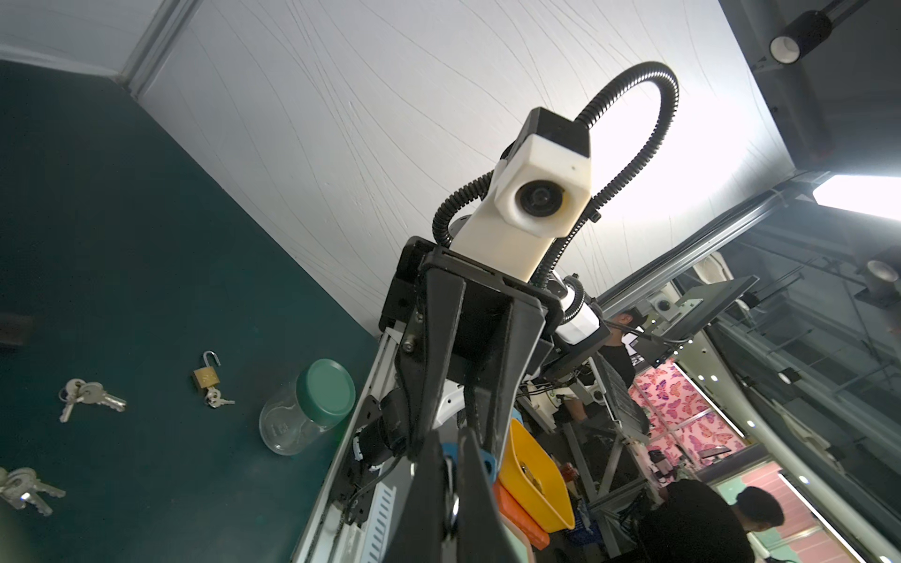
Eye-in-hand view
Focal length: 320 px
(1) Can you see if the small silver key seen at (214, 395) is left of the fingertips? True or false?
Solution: true
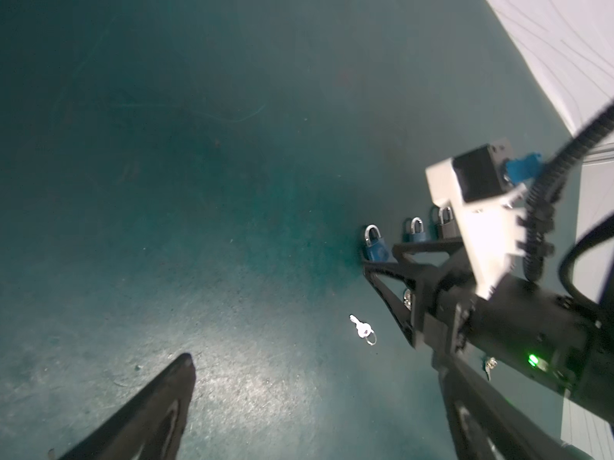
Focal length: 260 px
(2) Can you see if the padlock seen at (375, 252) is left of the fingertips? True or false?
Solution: false
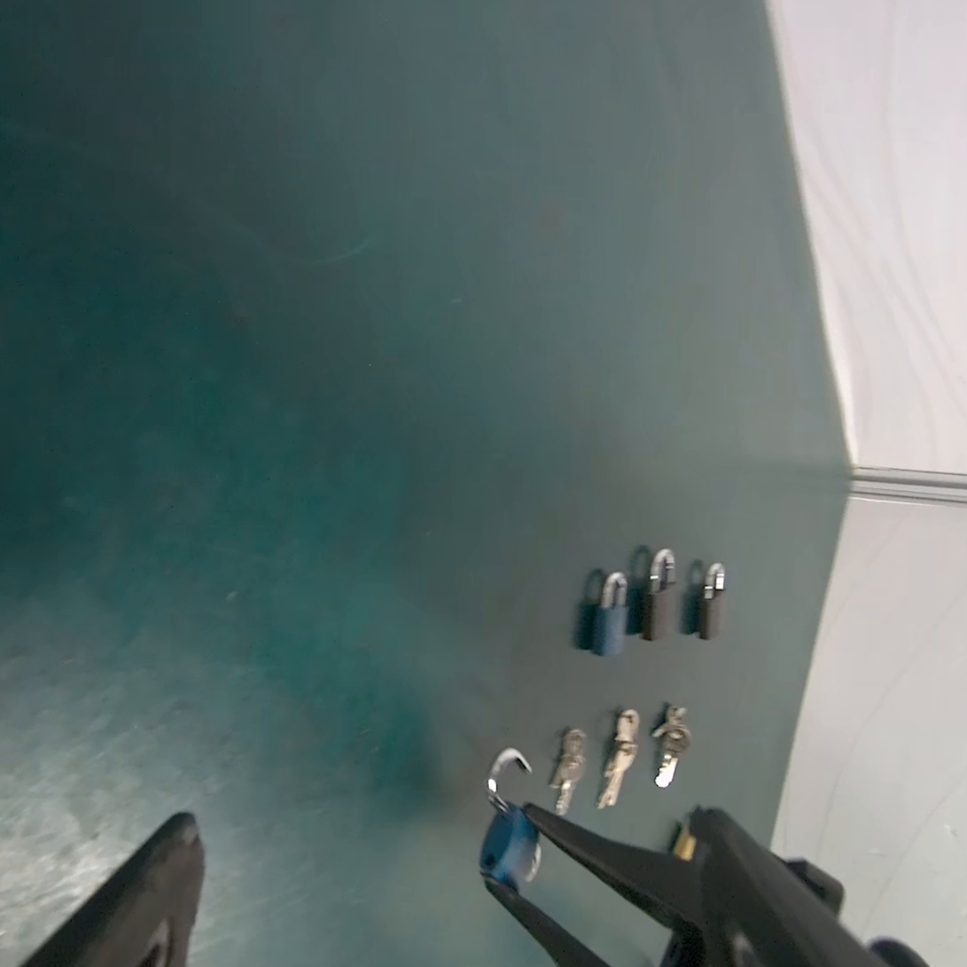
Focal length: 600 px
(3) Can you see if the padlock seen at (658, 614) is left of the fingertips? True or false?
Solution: false
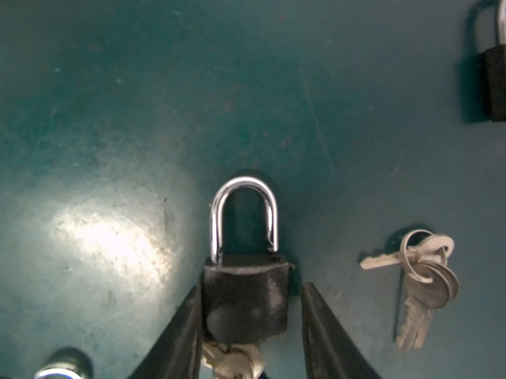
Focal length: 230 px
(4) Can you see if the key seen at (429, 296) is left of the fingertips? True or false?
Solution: false
